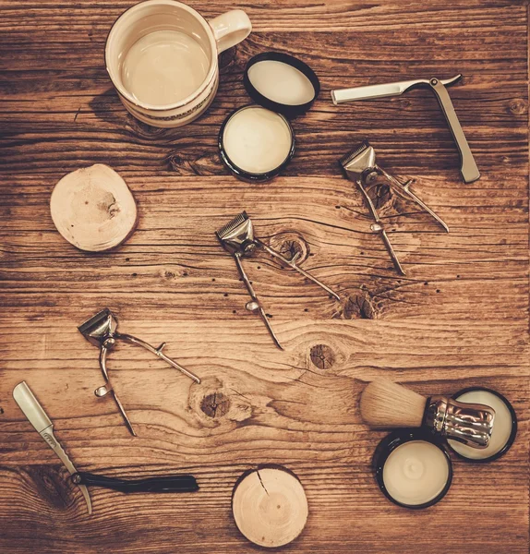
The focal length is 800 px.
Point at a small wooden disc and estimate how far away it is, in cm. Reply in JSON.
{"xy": [93, 209], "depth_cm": 74.7}
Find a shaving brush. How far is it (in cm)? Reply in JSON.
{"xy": [426, 413], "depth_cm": 74.6}
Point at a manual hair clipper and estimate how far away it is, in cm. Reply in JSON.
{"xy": [246, 246], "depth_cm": 76.0}
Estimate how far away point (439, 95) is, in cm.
77.1
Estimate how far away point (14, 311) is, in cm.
76.8
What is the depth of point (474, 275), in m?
0.78
